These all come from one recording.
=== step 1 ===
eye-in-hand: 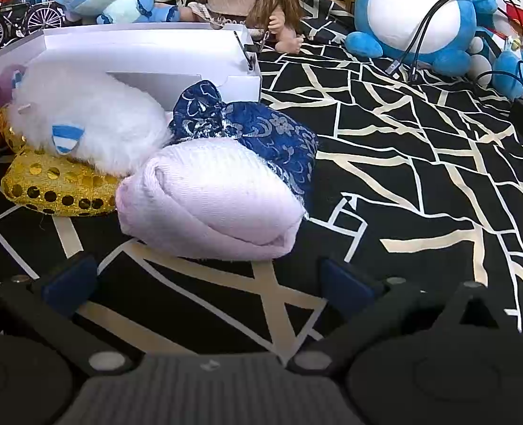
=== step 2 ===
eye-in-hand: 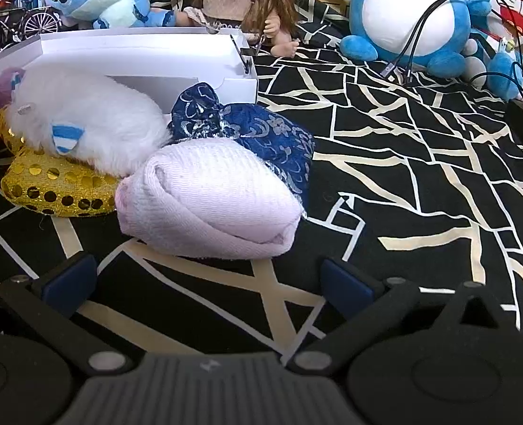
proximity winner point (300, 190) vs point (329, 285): Point (329, 285)
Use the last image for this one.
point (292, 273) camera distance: 6.4 in
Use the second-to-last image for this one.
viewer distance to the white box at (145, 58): 14.7 in
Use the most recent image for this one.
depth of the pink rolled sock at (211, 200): 5.5 in
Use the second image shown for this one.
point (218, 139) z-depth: 6.3 in
